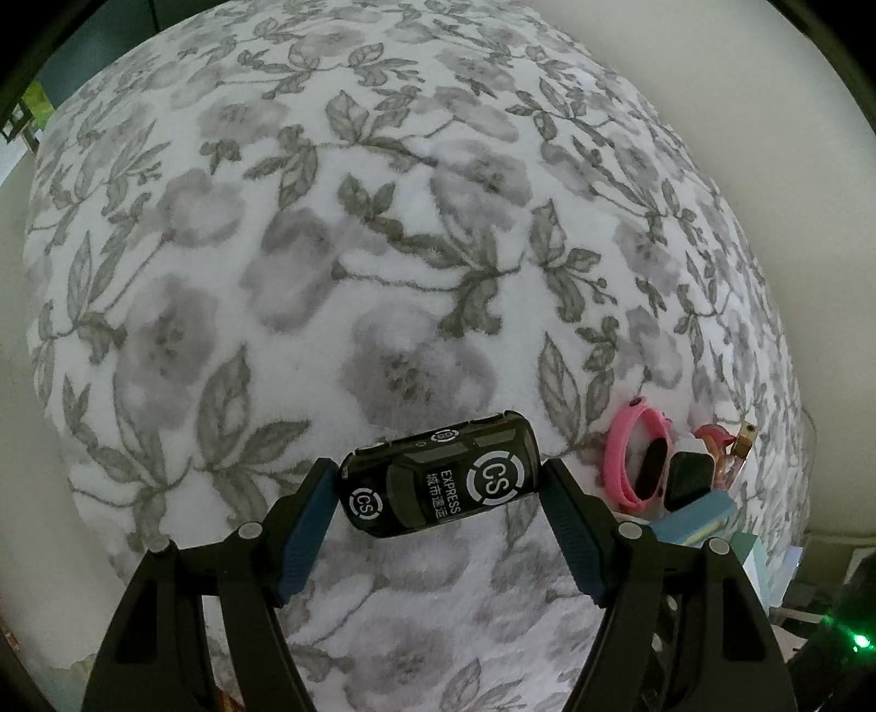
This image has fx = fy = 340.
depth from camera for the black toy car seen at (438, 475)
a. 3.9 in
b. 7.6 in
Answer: a
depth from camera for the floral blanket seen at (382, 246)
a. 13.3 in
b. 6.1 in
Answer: b
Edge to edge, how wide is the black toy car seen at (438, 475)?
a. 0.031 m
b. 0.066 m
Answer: a
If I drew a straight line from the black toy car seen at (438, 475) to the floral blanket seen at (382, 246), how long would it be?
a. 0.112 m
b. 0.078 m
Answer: a
